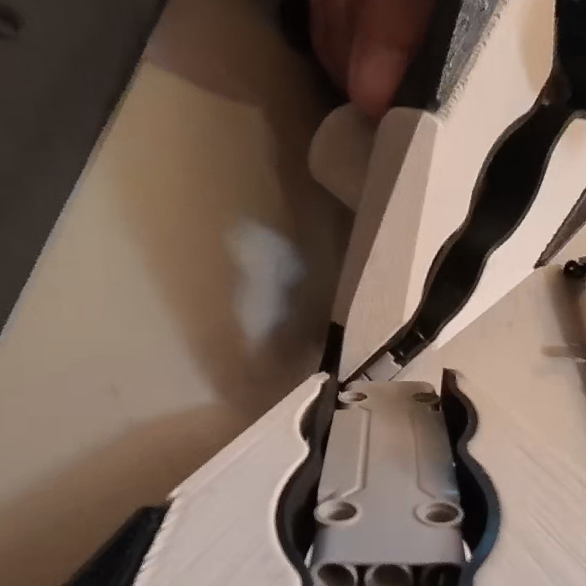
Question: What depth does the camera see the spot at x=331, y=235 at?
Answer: roughly 218 millimeters

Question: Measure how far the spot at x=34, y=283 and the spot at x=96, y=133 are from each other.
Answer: roughly 49 millimeters

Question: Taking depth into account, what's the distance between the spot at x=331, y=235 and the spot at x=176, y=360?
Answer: roughly 72 millimeters

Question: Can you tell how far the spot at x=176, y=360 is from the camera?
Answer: roughly 177 millimeters

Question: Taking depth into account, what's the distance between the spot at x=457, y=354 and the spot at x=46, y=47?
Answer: roughly 146 millimeters

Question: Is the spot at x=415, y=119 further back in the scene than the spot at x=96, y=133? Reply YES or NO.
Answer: NO

